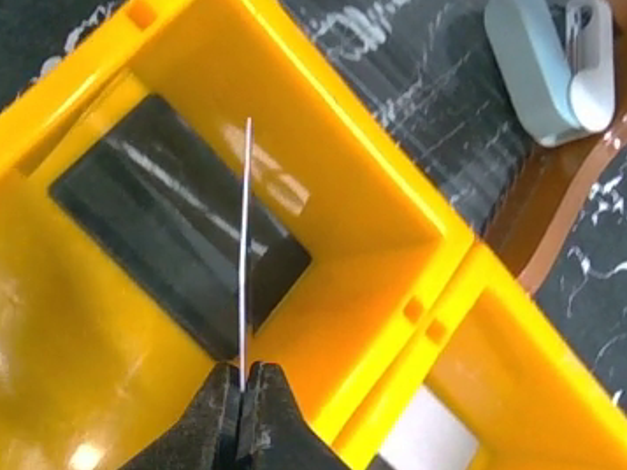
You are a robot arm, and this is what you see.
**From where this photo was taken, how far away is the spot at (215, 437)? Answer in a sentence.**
Judging by eye, the spot at (215, 437) is 9.8 cm from the camera.

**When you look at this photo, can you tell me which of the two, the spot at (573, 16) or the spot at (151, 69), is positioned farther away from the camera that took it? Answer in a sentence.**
Depth comparison of the spot at (573, 16) and the spot at (151, 69): the farther is the spot at (573, 16).

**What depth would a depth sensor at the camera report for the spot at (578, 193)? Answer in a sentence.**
The image puts the spot at (578, 193) at a depth of 32.3 cm.

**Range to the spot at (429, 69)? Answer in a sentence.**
In this image, the depth of the spot at (429, 69) is roughly 34.1 cm.

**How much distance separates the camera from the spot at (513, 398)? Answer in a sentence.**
From the lens, the spot at (513, 398) is about 28.1 cm away.

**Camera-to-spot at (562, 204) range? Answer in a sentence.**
The camera is separated from the spot at (562, 204) by 31.7 cm.

